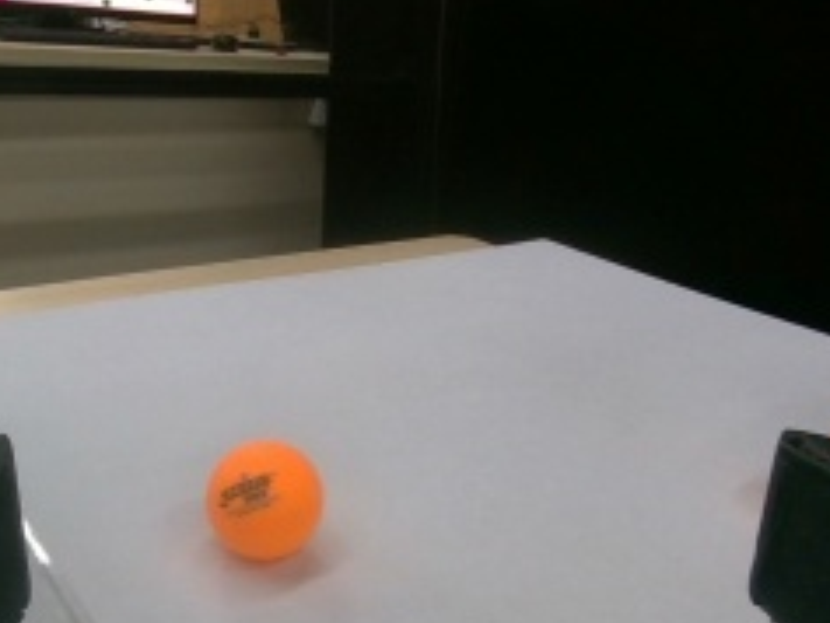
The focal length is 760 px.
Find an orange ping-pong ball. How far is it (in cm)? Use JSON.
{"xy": [264, 498], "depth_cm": 24.4}
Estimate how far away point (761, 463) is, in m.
0.361
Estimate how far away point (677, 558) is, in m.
0.289
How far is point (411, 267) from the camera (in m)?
0.580
